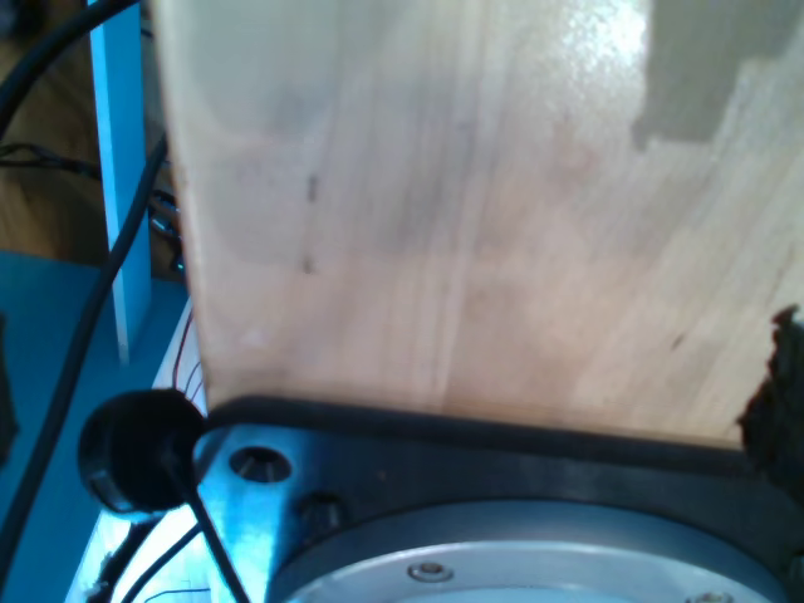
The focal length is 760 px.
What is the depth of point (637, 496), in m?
0.145
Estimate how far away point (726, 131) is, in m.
0.098
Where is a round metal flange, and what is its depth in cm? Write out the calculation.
Pixel: (500, 552)
Edge pixels: (305, 552), (740, 552)
Size in pixels = 740 - 305 = 435 px
Actual size ≈ 8.3 cm
Depth = focal length · actual size / size in pixels = 760 · 8.3 / 435 = 14.5 cm
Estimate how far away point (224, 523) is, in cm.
16.1
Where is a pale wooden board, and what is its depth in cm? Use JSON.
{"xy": [515, 210], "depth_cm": 10.8}
